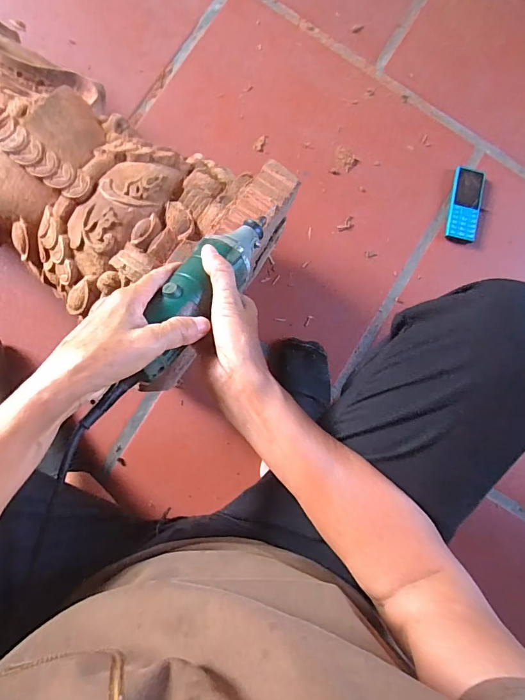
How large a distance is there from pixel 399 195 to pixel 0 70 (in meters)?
0.59

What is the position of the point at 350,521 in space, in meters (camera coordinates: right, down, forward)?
(0.068, 0.132, 0.313)

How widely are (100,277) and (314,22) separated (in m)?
0.62

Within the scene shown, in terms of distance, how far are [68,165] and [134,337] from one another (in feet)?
0.90

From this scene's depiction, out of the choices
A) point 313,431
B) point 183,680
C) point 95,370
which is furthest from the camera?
point 313,431

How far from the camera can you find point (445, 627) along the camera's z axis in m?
0.25

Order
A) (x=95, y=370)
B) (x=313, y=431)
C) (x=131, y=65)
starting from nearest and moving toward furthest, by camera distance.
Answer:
1. (x=95, y=370)
2. (x=313, y=431)
3. (x=131, y=65)

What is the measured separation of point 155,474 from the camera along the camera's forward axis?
2.060 feet

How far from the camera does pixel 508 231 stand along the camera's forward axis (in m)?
0.70

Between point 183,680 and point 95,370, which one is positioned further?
point 95,370

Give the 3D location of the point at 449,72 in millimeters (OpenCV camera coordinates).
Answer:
(340, -504, 737)

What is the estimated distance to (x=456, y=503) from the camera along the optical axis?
1.102 ft

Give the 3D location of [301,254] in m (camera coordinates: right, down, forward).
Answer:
(0.065, -0.158, 0.673)

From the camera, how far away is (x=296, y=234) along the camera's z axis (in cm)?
67.7

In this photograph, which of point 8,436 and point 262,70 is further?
point 262,70

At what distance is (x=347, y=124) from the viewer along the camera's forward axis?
69.8 centimetres

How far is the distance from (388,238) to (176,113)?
16.00 inches

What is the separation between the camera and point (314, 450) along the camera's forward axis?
322mm

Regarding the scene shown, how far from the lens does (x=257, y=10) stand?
0.69 metres

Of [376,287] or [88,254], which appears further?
[376,287]

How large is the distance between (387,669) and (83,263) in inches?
17.37

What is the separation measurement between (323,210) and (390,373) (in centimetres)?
43.9

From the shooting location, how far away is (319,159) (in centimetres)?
68.4
